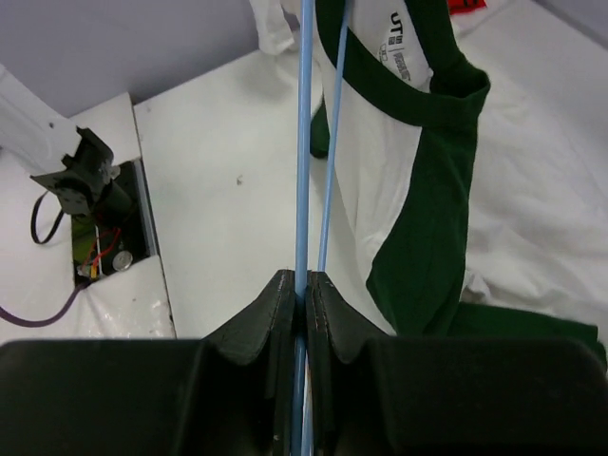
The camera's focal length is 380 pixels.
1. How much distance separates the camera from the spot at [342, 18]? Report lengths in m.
Approximately 0.242 metres
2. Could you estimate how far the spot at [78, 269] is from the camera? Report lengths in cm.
Approximately 51.9 centimetres
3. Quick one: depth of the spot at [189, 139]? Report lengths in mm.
Approximately 624 millimetres
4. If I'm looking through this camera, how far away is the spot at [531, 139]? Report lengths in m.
Approximately 0.483 metres
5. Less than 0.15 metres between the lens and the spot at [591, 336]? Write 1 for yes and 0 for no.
0
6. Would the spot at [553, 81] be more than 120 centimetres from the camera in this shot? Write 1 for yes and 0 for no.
0
